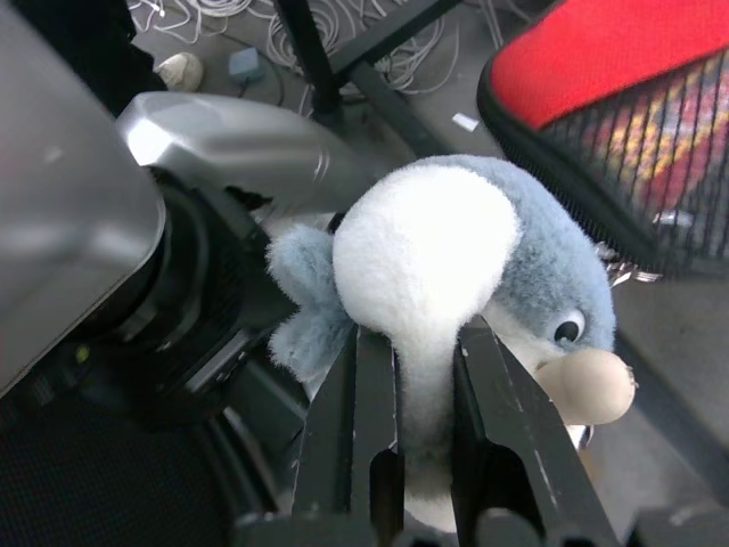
How long would a straight line from the plush toy at pixel (456, 252) to the spot at pixel (437, 503) be (m)?
Answer:
0.044
am i right that the spot at pixel (395, 75) is further from camera than the plush toy at pixel (456, 252)
Answer:
yes
Guess how far the spot at pixel (313, 378) is from the lens. Answer in m.
Answer:
0.097
Depth comparison between the spot at pixel (311, 263) and the spot at pixel (460, 511): which is farther?
Answer:
spot at pixel (311, 263)
the depth at the spot at pixel (437, 503) (m)?
Answer:
0.079
